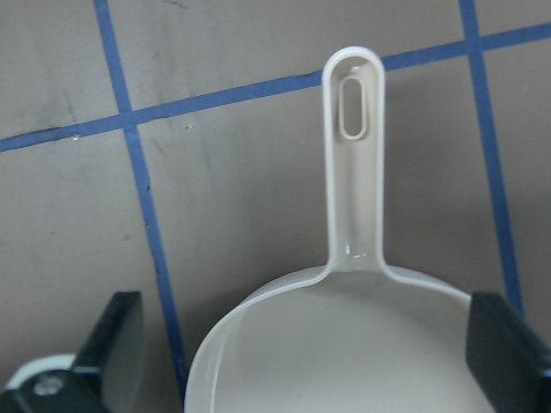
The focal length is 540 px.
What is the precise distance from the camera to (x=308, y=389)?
38.1cm

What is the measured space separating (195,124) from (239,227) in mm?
80

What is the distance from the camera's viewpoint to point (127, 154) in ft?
1.260

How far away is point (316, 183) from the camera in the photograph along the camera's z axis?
0.375 metres

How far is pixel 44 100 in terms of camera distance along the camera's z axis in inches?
15.23

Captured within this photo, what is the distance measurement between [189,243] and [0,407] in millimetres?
283

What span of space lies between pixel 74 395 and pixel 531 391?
0.090m

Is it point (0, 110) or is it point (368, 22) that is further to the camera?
point (0, 110)

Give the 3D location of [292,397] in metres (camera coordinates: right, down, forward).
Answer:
(0.012, 0.134, 0.383)

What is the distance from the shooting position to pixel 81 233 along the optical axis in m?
0.392

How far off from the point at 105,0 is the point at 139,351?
0.314 m

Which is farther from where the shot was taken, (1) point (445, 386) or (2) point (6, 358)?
(2) point (6, 358)

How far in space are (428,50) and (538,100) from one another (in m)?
0.080

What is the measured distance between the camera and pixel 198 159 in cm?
38.0

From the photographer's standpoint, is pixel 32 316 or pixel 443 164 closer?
pixel 443 164

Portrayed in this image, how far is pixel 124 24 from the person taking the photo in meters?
0.377

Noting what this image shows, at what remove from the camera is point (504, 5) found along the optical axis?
0.356 m

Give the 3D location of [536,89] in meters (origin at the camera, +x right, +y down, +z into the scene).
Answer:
(0.174, -0.078, 0.358)

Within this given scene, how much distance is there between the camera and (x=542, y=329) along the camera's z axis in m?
0.372

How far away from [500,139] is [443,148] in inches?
1.48

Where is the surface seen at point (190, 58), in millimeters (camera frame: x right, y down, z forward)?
(-60, -105, 375)
